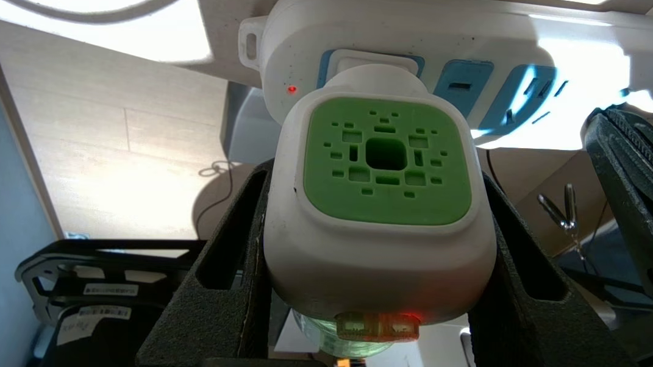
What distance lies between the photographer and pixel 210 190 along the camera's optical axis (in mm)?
1377

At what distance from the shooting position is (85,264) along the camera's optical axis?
32.5 cm

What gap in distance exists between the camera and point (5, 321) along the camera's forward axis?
1232 mm

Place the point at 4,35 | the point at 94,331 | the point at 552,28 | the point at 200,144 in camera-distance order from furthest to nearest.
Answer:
the point at 200,144, the point at 4,35, the point at 94,331, the point at 552,28

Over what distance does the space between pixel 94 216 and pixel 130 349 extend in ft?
4.45

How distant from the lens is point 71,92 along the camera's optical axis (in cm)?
101.6

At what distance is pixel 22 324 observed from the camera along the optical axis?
1331mm

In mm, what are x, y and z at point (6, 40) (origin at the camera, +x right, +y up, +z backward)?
(-712, 318, -898)

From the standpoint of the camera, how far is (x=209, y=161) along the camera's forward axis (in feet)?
4.11

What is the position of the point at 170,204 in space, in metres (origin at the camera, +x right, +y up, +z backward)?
(-0.557, -0.075, -1.438)

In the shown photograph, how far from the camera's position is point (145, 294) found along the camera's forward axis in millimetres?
338

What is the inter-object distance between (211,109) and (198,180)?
332mm

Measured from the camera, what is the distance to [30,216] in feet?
4.16

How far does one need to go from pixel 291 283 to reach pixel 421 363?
11.71 inches

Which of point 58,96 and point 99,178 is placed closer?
point 58,96

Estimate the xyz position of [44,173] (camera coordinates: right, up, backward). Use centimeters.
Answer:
(-89.0, 3.2, -126.8)

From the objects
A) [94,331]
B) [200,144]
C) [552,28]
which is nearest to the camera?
[552,28]

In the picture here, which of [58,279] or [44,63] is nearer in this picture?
[58,279]

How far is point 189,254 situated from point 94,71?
0.82 m

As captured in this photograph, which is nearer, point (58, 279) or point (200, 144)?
point (58, 279)

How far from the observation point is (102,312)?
1.070ft

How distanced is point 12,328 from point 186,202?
65.4 centimetres

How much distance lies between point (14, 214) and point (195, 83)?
2.296 ft
